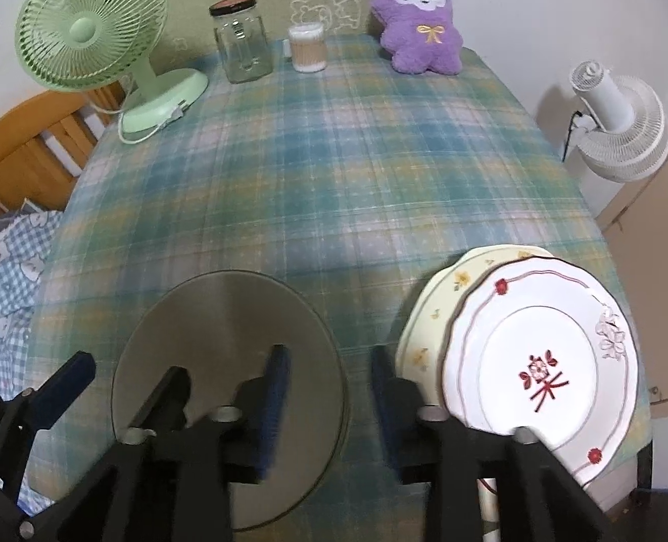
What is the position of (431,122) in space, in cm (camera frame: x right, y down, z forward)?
(12.2, -18.6, 34.6)

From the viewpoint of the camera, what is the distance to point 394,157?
1.041ft

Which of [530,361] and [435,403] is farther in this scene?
[530,361]

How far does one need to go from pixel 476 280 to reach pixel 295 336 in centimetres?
14.4

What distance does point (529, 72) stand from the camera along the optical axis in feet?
1.686

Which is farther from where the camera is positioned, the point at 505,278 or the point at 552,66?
the point at 552,66

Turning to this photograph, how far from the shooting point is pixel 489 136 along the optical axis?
1.103ft

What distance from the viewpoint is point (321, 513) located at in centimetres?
17.4

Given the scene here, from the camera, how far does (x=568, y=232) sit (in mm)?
269

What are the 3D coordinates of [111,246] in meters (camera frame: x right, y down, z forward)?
(-0.249, -0.029, 0.286)

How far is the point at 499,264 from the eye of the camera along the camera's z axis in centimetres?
21.0

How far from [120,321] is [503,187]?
41.8 centimetres

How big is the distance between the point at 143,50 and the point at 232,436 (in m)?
0.450

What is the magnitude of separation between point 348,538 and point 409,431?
181 mm

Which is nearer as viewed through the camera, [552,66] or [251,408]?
[251,408]

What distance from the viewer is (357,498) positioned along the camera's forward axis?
179 millimetres

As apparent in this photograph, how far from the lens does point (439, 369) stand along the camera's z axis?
0.588ft

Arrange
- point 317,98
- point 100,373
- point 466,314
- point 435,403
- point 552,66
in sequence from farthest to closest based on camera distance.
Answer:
point 552,66 → point 317,98 → point 100,373 → point 466,314 → point 435,403

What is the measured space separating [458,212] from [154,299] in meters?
0.301

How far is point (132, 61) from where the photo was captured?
27.9cm

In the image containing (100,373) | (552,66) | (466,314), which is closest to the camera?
(466,314)

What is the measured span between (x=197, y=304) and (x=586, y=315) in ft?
0.895

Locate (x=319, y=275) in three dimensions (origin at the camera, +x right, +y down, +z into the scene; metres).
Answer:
(-0.012, 0.004, 0.259)
